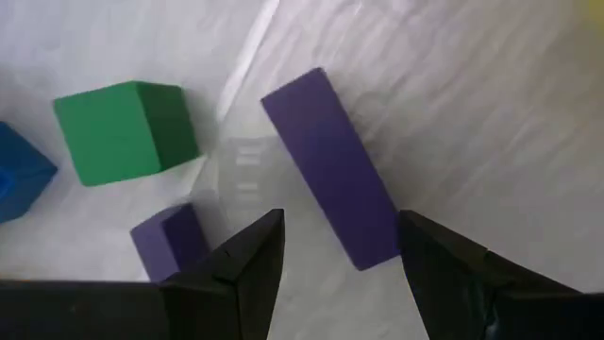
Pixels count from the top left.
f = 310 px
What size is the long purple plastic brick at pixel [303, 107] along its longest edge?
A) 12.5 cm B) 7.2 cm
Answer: B
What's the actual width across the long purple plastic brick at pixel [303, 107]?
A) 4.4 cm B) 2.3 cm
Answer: B
